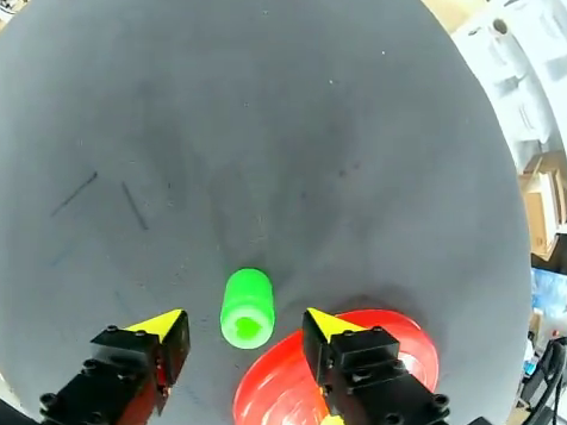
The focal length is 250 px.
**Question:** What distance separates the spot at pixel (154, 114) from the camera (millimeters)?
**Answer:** 141 millimeters

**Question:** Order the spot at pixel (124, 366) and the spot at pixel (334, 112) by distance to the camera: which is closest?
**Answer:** The spot at pixel (124, 366)

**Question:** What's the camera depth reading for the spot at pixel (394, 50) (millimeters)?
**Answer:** 162 millimeters

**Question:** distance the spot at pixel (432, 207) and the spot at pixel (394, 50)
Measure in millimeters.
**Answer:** 130 millimeters

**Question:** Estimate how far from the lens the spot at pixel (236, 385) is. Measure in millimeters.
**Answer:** 148 millimeters

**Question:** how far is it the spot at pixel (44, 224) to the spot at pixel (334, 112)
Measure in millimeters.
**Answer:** 230 millimeters

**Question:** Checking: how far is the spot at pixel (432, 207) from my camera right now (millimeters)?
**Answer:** 164 millimeters

